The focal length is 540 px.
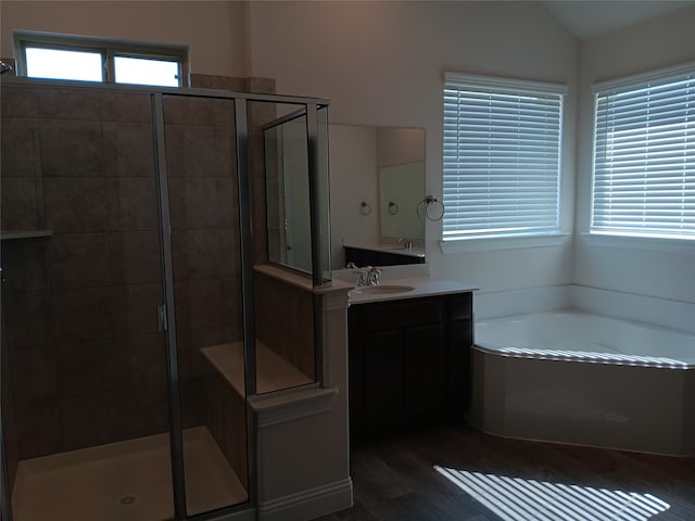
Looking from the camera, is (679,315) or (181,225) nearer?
(181,225)

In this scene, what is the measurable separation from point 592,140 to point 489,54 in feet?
3.59

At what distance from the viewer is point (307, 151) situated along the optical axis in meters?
2.42

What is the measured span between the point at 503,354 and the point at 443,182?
4.22 ft

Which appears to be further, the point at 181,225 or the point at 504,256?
the point at 504,256

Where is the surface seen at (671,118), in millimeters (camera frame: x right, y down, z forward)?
(2199, -962, 3643)

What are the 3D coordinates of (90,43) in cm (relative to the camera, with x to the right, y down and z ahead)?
(-134, -113, 280)

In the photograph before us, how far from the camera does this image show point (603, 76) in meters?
4.05

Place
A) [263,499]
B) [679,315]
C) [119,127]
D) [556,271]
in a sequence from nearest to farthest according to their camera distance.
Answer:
[263,499] < [119,127] < [679,315] < [556,271]

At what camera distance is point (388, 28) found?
3480 mm

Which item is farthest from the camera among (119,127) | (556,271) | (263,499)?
(556,271)

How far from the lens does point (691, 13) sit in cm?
346

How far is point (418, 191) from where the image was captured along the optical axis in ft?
12.0

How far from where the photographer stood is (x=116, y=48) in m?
2.86

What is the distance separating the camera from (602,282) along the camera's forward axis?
4164 millimetres

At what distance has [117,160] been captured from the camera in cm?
277

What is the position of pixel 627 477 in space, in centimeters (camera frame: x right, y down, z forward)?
(141, 109, 270)

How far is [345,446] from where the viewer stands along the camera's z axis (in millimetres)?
2486

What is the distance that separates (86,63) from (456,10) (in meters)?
2.39

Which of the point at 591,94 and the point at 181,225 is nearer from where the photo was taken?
the point at 181,225

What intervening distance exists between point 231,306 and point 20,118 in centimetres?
135

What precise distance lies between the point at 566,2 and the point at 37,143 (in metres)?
3.58

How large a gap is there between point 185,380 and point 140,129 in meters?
1.32
